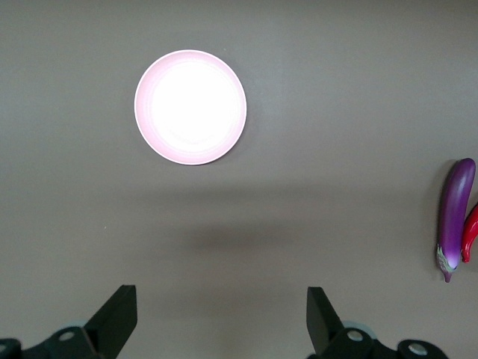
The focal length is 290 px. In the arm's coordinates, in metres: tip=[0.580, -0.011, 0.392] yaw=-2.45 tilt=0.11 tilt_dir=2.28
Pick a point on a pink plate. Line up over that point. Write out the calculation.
Pink plate: at (190, 107)
Going straight down, the gripper lands at: (235, 175)
Offset right in the image ≈ -0.077 m
Offset up in the image ≈ 0.128 m
Image right, in the arm's axes = (cos(yaw), sin(yaw)) = (cos(-2.45), sin(-2.45)) = (-0.770, -0.638)
Image up, in the arm's axes = (-sin(yaw), cos(yaw)) = (0.638, -0.770)
Move = offset right × image right + offset up × image up = -0.077 × (-0.770, -0.638) + 0.128 × (0.638, -0.770) = (0.141, -0.049) m
Goal = tip + move = (0.580, -0.011) + (0.141, -0.049) = (0.721, -0.060) m
Length of the move = √(0.141² + (-0.049)²) = 0.149 m
Lined up before the move (within 0.02 m)? 0.149 ≥ 0.02, so no
